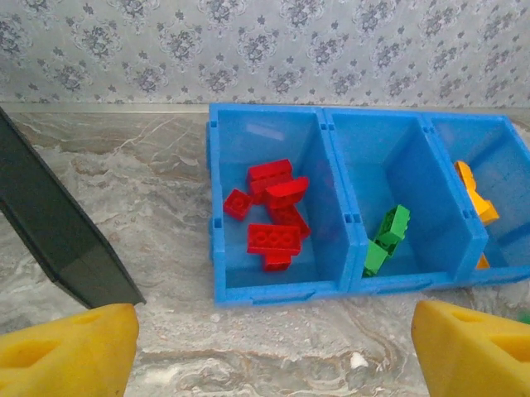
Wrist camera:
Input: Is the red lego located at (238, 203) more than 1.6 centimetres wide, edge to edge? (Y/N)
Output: Y
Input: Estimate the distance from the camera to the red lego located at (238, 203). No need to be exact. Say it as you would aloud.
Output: Forty-five centimetres
